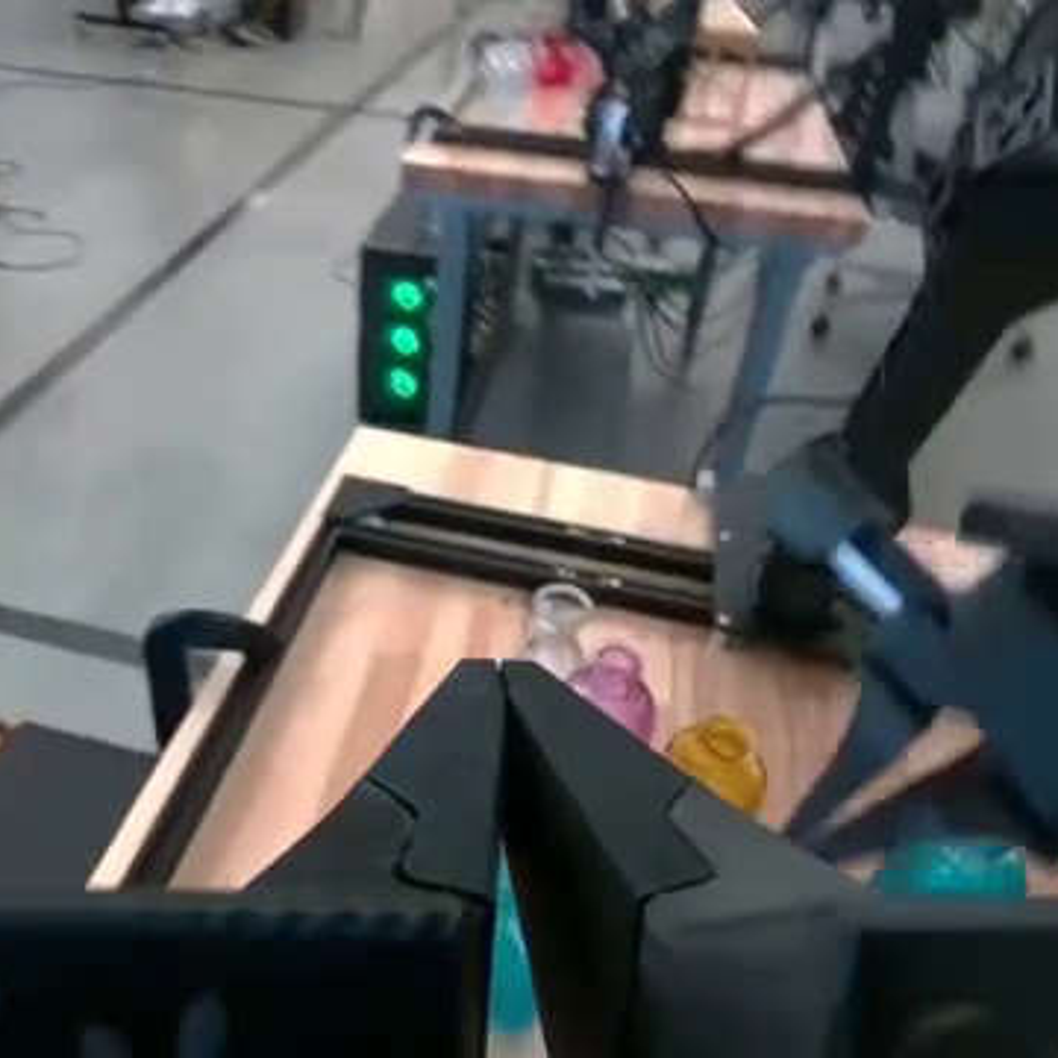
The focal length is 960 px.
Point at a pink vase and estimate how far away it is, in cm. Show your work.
Location: (621, 677)
Opposite edges: (591, 660), (654, 709)
Size in pixels = √((654 - 591)² + (709 - 660)²) = 80 px
True size ≈ 4.8 cm
Distance from the camera = focal length × true size / size in pixels = 960 × 4.8 / 80 = 57.6 cm
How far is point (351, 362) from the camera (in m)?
2.871
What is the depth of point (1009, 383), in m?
2.900
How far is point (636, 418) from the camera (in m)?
2.470
